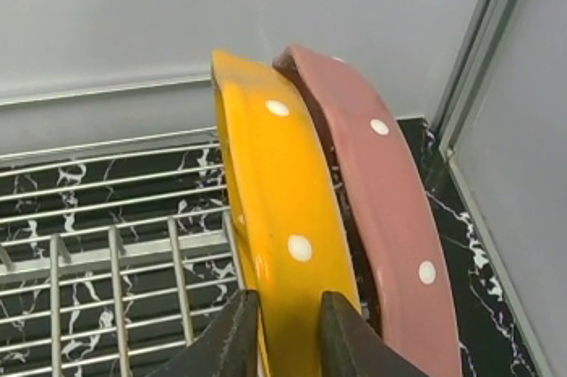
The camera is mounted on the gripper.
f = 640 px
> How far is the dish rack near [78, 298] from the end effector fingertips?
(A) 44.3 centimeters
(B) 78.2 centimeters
A
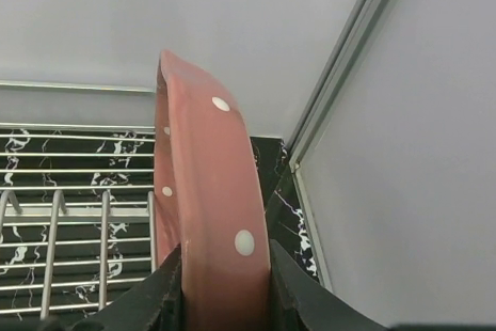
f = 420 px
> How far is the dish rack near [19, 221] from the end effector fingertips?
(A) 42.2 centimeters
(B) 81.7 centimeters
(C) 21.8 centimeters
A
